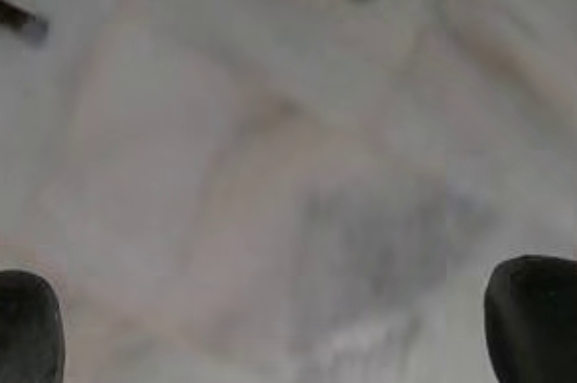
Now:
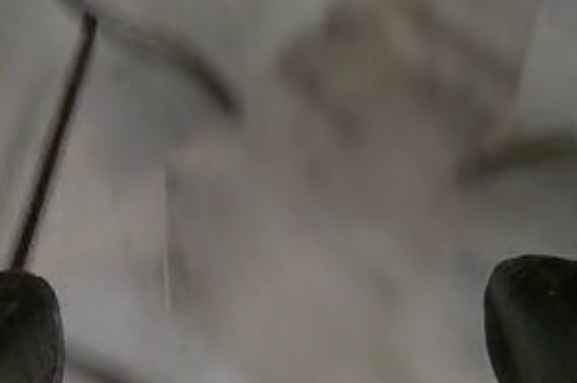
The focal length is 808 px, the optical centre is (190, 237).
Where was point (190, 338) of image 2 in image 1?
out of view
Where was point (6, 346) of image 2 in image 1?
on the gripper
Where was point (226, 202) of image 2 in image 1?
out of view
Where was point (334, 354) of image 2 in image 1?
out of view
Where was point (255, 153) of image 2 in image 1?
out of view
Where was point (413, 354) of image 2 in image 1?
out of view
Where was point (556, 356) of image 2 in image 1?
on the gripper
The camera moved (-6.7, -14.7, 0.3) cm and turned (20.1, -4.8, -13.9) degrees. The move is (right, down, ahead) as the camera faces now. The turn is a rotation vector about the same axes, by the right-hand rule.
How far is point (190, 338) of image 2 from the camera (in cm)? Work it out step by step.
In image 1: out of view, so can't triangulate
Depth ≈ 87.1 cm
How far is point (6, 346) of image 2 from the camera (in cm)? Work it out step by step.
In image 1: it moves with the camera, so can't triangulate
Depth ≈ 7.7 cm
